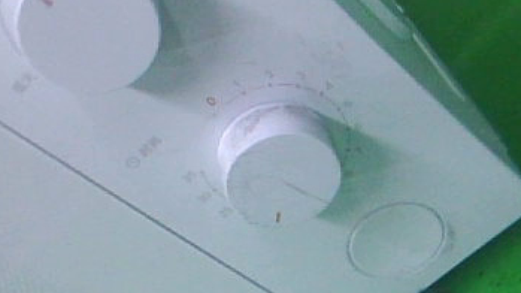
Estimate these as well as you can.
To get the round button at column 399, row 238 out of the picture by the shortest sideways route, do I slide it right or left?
right
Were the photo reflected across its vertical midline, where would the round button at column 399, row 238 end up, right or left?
left
